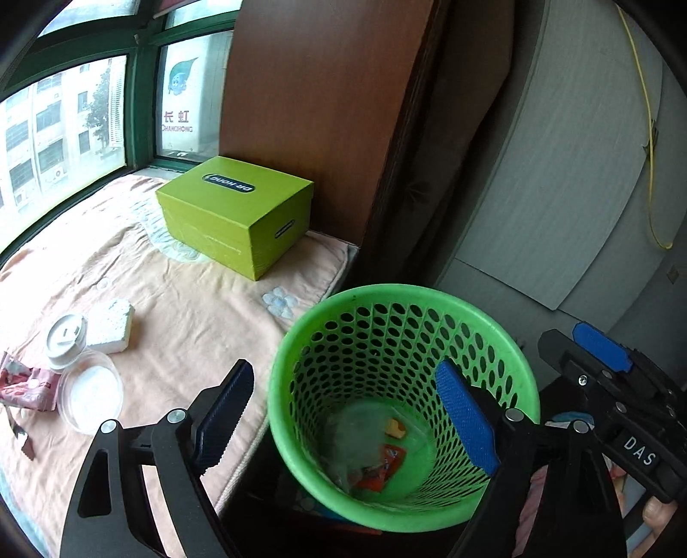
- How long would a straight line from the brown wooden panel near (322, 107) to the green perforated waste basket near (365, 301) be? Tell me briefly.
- Roughly 0.274m.
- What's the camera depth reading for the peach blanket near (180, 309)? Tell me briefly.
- 0.274m or so.
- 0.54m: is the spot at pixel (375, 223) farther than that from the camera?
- Nope
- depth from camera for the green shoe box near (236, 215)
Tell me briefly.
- Around 0.278m.
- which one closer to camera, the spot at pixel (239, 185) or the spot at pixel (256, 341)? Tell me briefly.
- I'd say the spot at pixel (256, 341).
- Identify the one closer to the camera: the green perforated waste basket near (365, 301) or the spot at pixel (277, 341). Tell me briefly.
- The spot at pixel (277, 341) is closer to the camera.
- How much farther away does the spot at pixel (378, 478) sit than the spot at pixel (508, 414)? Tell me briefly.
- 0.249m, approximately.
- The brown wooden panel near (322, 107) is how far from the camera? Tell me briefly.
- Somewhere near 0.303m.
